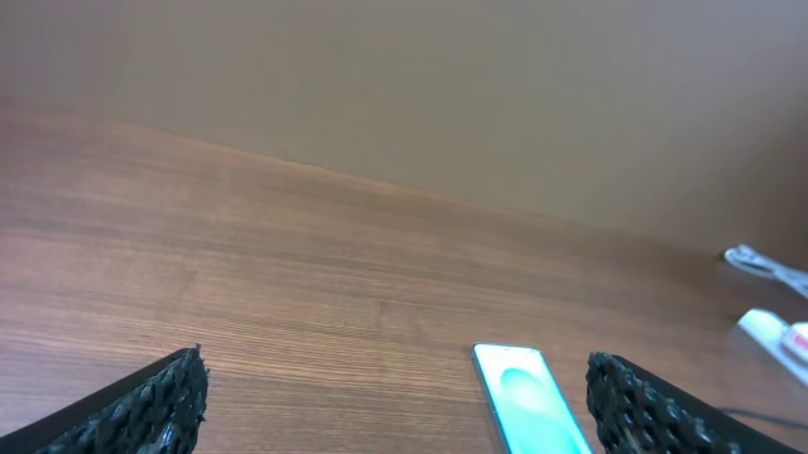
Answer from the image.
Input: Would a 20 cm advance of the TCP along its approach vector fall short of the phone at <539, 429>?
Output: nope
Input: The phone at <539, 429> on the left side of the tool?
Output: nope
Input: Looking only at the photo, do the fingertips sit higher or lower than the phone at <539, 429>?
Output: higher
